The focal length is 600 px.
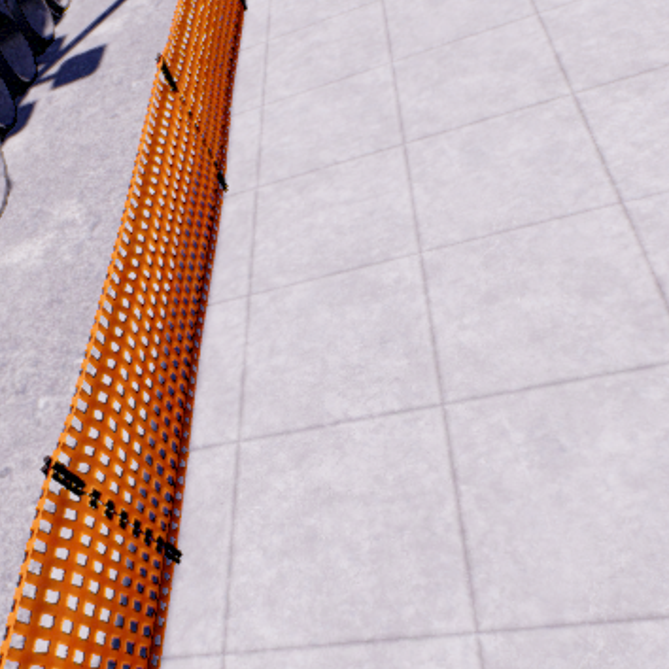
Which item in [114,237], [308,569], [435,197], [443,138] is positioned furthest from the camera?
[114,237]

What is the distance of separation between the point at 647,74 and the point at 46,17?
8672mm

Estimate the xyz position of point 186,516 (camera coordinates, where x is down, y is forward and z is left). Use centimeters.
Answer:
(108, 340, 87)

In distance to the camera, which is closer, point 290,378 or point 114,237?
point 290,378

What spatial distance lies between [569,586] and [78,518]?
7.19 feet

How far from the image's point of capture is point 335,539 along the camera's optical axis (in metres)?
3.05

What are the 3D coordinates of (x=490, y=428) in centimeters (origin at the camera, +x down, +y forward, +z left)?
(52, 323, -83)

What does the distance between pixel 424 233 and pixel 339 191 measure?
921mm

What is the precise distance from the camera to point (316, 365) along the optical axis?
3860 millimetres

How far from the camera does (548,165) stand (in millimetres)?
4413

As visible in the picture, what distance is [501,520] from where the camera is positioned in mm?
2878

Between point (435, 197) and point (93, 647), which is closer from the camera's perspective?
point (93, 647)

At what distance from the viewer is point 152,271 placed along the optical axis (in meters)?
3.68

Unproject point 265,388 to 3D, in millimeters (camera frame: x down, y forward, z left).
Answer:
(364, 3862, 447)

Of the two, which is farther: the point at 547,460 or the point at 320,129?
the point at 320,129

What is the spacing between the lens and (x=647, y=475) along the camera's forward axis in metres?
2.83

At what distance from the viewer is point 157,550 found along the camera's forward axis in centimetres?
304

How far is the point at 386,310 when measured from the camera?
13.1 ft

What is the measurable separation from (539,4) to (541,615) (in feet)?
17.0

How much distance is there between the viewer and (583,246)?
152 inches

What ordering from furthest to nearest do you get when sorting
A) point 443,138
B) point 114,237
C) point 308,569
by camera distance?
point 114,237 → point 443,138 → point 308,569

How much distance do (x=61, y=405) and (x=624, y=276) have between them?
3963 mm

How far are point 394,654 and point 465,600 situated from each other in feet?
1.37
